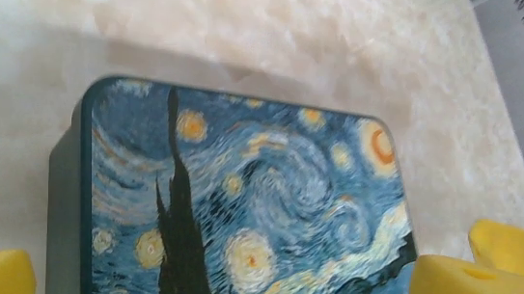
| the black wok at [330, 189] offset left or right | No black wok in view. |
